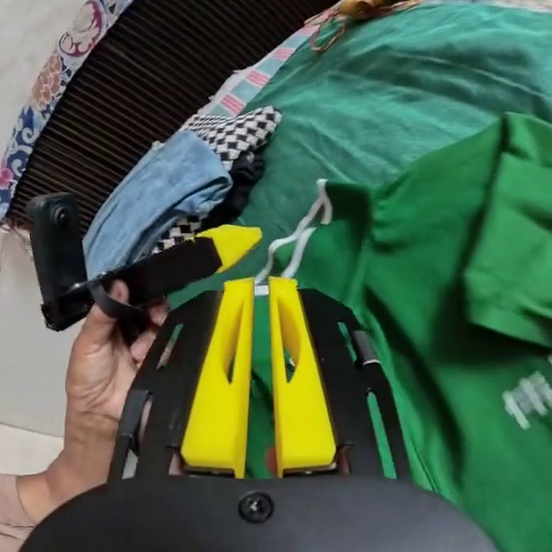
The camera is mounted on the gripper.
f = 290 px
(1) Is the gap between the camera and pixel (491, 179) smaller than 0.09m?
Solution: No.
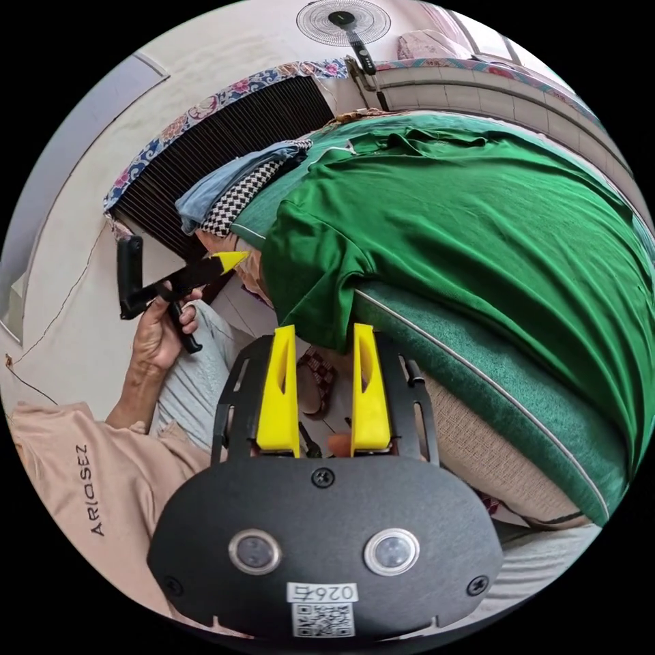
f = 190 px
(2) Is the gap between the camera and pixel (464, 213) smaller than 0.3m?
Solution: Yes.
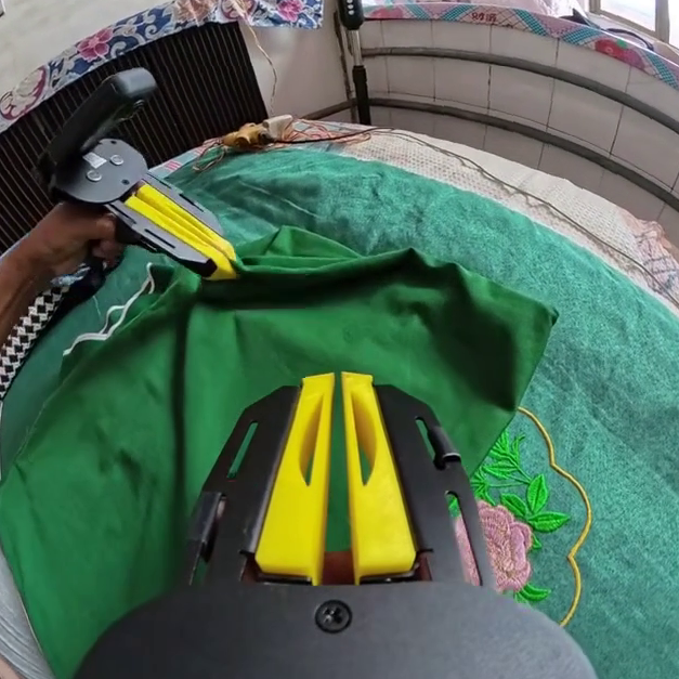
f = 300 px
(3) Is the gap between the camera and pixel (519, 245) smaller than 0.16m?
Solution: No.
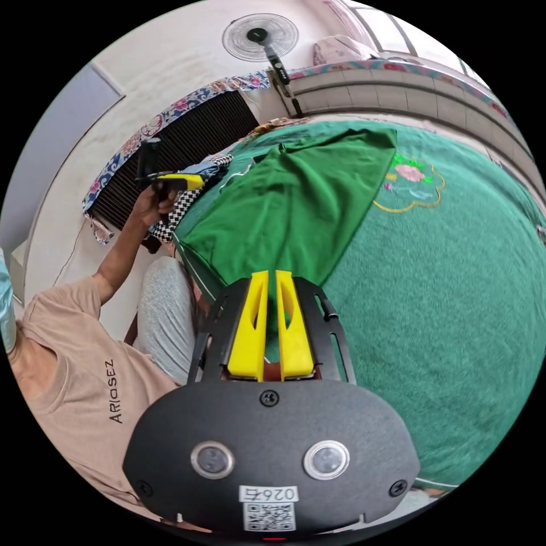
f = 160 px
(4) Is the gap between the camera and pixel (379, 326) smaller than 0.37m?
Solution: Yes.
